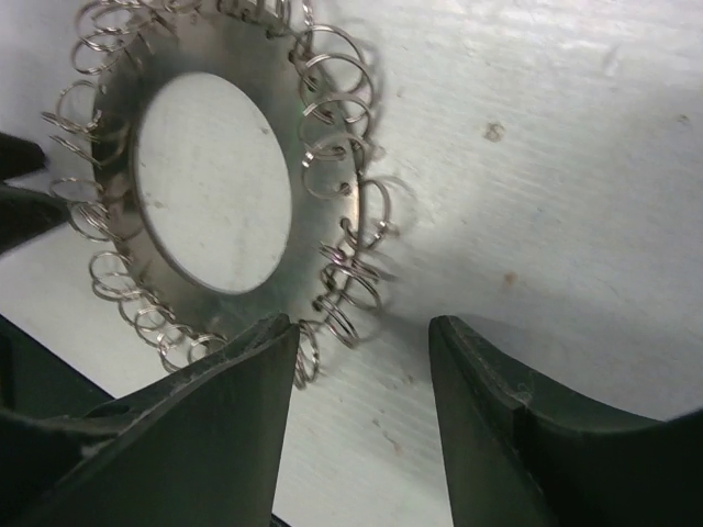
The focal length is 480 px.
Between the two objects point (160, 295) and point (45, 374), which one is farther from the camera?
point (45, 374)

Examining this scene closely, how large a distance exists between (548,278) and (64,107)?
225 millimetres

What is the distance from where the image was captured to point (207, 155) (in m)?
0.187

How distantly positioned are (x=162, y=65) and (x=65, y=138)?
8.1cm

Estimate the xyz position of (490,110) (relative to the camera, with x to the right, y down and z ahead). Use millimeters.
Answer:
(38, -42, 128)

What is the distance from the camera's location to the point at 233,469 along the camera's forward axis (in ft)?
0.275

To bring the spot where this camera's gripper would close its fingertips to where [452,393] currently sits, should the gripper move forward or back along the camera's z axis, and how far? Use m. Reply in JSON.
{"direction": "back", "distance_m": 0.039}

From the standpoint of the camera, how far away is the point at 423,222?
147 mm

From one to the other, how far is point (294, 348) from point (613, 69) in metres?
0.117

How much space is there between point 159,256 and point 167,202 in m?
0.026

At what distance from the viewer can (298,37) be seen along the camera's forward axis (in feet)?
0.501

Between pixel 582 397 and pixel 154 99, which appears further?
pixel 154 99

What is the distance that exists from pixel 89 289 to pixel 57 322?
0.049 metres

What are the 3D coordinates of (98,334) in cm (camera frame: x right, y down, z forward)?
(-13.9, 3.9, 26.6)

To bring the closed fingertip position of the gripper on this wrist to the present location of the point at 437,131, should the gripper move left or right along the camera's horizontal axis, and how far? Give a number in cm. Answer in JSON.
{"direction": "right", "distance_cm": 2.2}

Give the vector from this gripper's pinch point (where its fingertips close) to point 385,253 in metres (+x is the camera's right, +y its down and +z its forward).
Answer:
(0.008, -0.021, 0.008)

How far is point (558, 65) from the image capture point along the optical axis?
116 millimetres

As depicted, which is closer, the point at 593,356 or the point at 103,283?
the point at 593,356

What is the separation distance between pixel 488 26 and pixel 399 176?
0.048 metres

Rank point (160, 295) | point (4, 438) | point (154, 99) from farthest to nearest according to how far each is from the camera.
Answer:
1. point (160, 295)
2. point (154, 99)
3. point (4, 438)

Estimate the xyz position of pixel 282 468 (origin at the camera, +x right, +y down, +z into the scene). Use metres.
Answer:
(-0.031, 0.092, 0.215)

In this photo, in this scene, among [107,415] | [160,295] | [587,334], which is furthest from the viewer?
[160,295]

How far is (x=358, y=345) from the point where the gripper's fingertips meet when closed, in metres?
0.027

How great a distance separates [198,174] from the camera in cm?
19.2

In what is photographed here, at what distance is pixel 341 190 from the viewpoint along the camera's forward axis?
0.159 metres

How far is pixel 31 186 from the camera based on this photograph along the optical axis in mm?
257

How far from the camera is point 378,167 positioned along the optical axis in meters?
0.150
